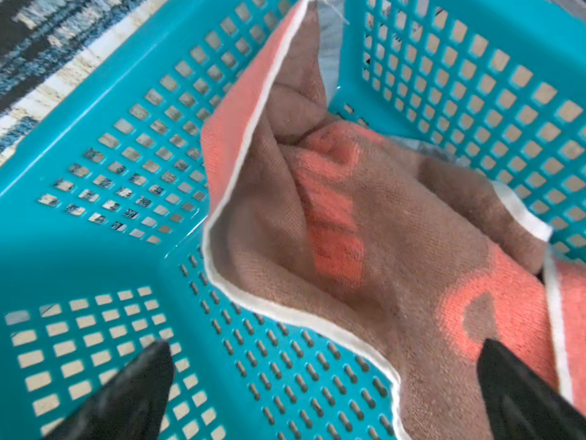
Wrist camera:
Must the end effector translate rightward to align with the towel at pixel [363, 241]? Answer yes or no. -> Yes.
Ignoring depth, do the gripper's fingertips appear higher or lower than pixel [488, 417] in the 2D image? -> Higher.
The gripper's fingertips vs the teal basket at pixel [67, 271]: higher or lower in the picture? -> Lower.
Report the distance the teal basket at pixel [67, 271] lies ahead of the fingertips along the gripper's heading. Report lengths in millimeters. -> 81
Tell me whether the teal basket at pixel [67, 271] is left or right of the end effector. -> left
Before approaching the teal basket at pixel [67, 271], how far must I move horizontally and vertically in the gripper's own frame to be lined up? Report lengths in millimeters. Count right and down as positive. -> -144, 38
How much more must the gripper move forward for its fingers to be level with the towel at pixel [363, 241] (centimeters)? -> 7.0
